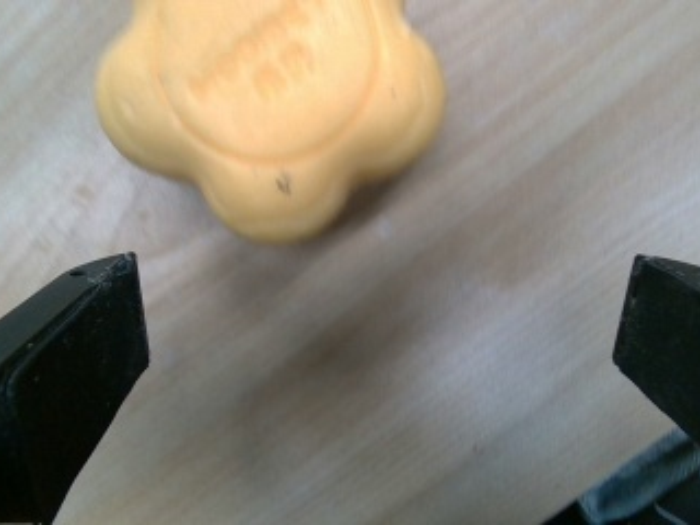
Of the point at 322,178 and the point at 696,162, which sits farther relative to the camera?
the point at 696,162

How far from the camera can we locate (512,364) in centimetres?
12.4

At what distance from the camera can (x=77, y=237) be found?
11.4 centimetres

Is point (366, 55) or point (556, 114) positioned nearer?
point (366, 55)

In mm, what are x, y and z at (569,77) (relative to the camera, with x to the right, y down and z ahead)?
(51, -43, 112)

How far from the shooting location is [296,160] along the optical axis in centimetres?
8.3

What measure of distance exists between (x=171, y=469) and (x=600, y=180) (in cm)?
13.2

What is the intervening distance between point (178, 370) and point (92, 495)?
0.044m

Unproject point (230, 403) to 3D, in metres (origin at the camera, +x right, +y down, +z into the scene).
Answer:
(-0.031, 0.037, 0.123)

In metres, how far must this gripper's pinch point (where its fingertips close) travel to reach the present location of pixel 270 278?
0.026

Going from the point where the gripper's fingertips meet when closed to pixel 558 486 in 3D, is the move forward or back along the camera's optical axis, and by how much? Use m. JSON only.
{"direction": "forward", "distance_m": 0.019}

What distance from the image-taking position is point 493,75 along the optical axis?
0.111 m

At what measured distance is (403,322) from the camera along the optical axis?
121mm

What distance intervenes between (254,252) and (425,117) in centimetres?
5.3

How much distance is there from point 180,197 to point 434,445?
91 mm

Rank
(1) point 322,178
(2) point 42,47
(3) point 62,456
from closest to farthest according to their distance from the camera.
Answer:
(3) point 62,456 → (1) point 322,178 → (2) point 42,47

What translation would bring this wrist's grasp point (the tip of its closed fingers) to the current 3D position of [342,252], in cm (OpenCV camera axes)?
(-0.7, -0.4, 0.5)

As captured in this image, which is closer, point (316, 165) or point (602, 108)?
point (316, 165)

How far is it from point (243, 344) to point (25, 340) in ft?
0.206

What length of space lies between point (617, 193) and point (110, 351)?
0.117 metres

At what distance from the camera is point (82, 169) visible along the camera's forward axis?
111 mm

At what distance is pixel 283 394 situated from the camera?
123 mm

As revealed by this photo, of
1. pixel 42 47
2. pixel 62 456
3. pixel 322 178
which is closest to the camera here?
pixel 62 456

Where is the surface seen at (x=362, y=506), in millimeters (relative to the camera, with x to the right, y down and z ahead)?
(3, 66, 129)

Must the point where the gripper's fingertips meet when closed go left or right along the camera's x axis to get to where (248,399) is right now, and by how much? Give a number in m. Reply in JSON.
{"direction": "left", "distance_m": 0.032}

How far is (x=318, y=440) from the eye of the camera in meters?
0.125

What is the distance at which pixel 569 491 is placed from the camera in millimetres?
131
